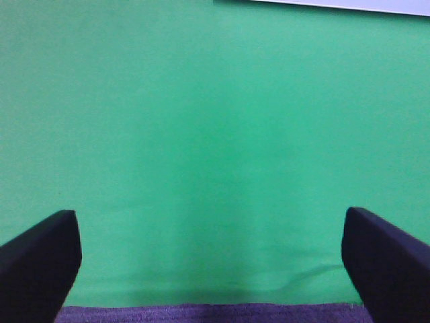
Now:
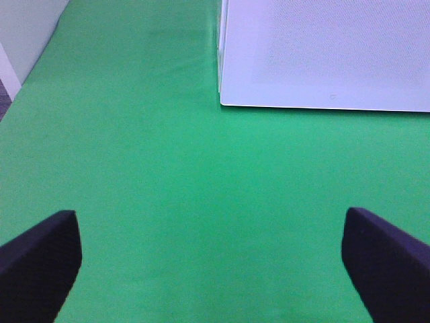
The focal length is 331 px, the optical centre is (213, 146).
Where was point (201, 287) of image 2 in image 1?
[185, 216]
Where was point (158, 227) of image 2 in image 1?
[138, 150]
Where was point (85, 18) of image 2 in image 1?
out of view
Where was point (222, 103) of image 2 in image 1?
out of view
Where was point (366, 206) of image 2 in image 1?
[367, 131]
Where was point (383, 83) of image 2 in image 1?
out of view
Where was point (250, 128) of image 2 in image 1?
[248, 30]
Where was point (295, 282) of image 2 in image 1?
[283, 211]
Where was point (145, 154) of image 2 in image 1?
[119, 59]
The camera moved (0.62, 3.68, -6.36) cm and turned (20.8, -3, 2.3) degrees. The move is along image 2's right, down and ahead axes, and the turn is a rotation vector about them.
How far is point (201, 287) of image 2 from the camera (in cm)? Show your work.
In image 1: (185, 216)
Lens distortion: small
With the camera's turn undone = (185, 216) rotated by (-20.8, 3, -2.3) degrees = (205, 359)
Shift in y = 359 - 287 = 72 px
Pixels from centre = 359 - 146 = 213 px
Depth = (focal length · move down - pixels from centre · move ahead) / shift = (331 · 3.68 - 213 · (-6.36)) / 72 = (1218.08 - (-1354.68)) / 72 = 2572.76 / 72 = 35.7 cm
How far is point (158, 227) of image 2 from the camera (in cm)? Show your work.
In image 1: (138, 150)
Lens distortion: small
With the camera's turn undone = (138, 150) rotated by (-20.8, 3, -2.3) degrees = (154, 279)
Shift in y = 279 - 227 = 52 px
Pixels from centre = 279 - 146 = 133 px
Depth = (focal length · move down - pixels from centre · move ahead) / shift = (331 · 3.68 - 133 · (-6.36)) / 52 = (1218.08 - (-845.88)) / 52 = 2063.96 / 52 = 39.7 cm
